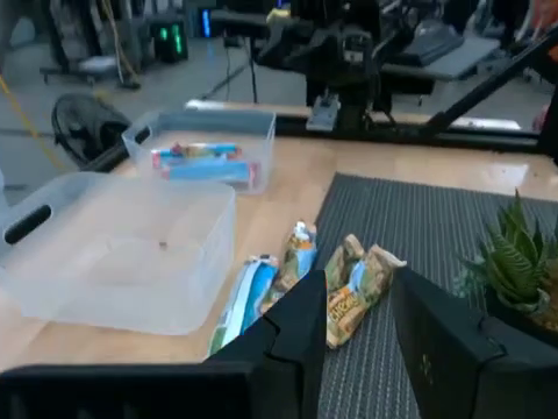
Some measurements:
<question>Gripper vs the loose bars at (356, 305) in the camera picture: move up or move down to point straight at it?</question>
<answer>In the wrist camera image, pointing straight at the loose bars at (356, 305) requires the gripper to move down.</answer>
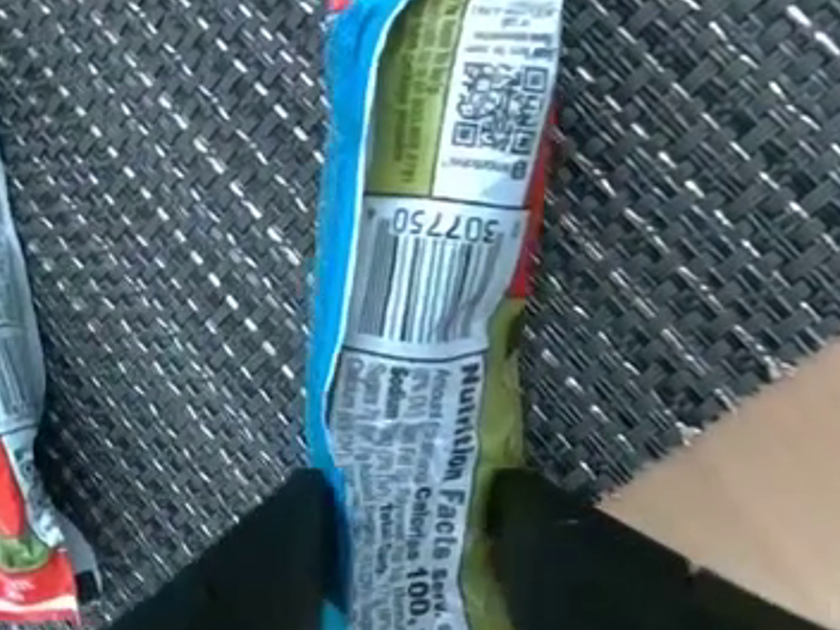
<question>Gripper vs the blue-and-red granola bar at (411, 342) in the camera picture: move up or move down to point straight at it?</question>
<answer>In the wrist camera image, pointing straight at the blue-and-red granola bar at (411, 342) requires the gripper to move up.</answer>
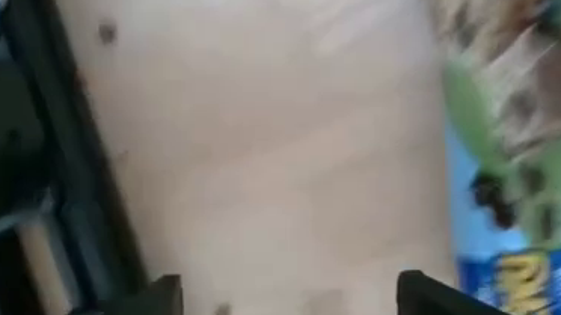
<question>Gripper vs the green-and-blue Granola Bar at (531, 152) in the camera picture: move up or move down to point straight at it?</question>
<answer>In the wrist camera image, pointing straight at the green-and-blue Granola Bar at (531, 152) requires the gripper to move up.</answer>
